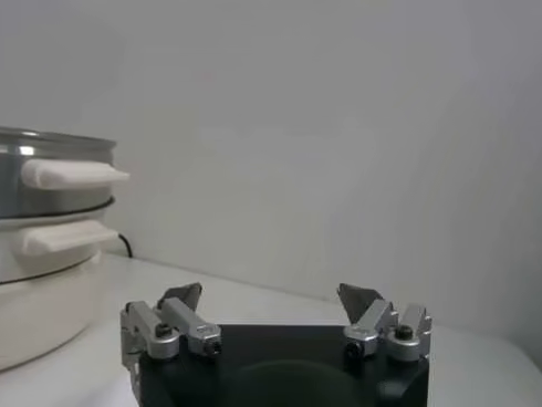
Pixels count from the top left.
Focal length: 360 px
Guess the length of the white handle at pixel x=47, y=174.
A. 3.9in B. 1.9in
A.
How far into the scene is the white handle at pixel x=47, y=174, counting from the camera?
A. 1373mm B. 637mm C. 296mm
C.
